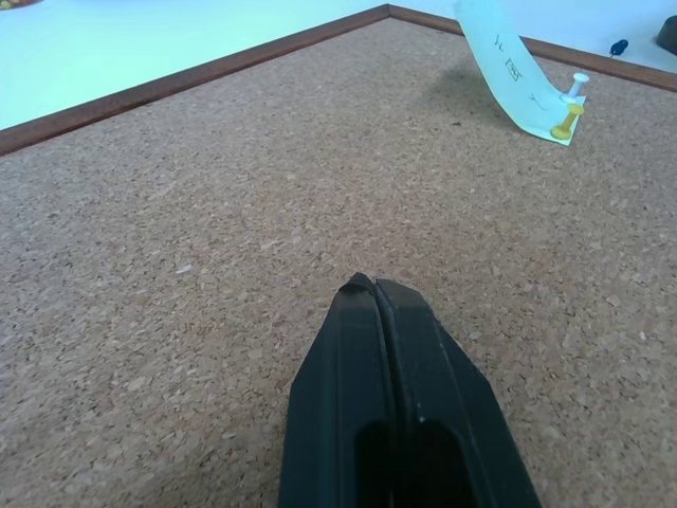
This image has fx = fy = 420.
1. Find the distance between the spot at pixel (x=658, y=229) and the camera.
The camera is 13.5 centimeters from the spot at pixel (x=658, y=229).
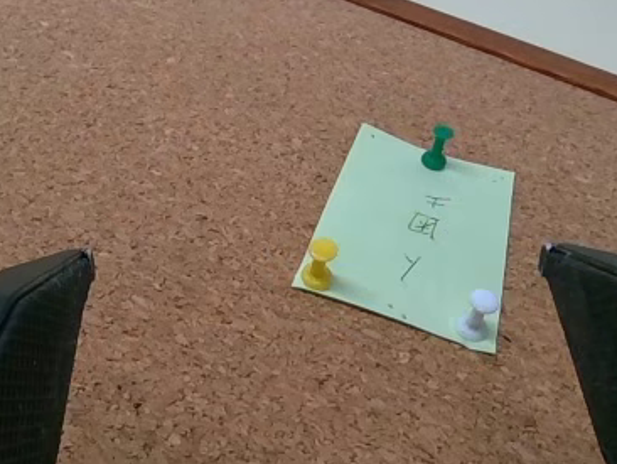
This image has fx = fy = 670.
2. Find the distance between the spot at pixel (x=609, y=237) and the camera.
The camera is 20.4 centimeters from the spot at pixel (x=609, y=237).
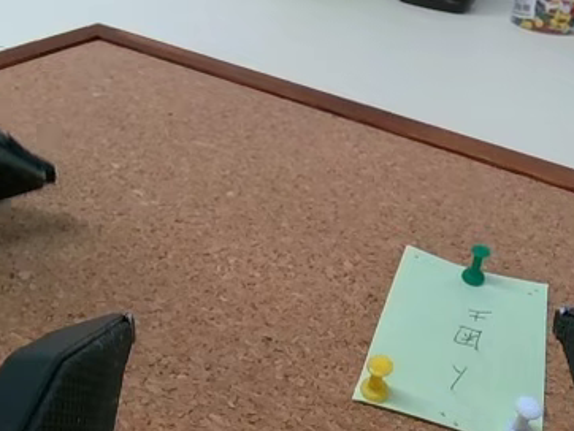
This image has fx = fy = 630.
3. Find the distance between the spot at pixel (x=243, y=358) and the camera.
The camera is 17.9 centimeters from the spot at pixel (x=243, y=358).
